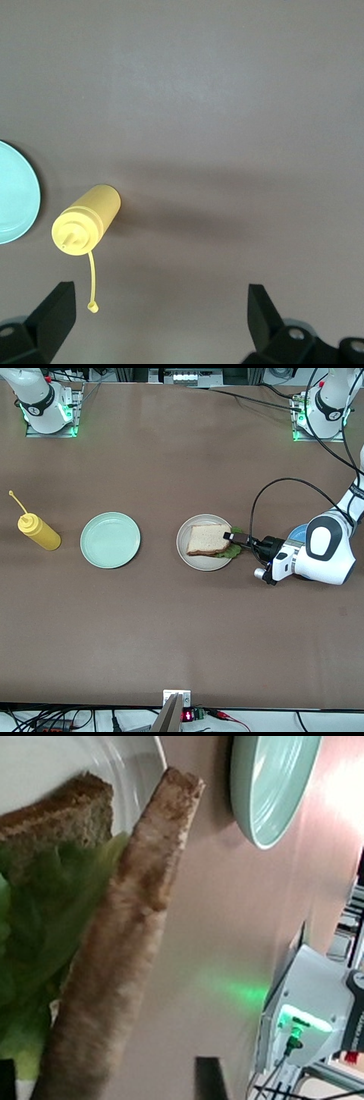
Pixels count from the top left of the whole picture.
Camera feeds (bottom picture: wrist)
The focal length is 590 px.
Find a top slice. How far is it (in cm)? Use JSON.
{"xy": [117, 982], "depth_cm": 16.4}
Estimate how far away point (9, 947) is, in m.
0.191
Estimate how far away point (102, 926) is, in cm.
16.9
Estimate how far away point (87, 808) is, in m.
0.250
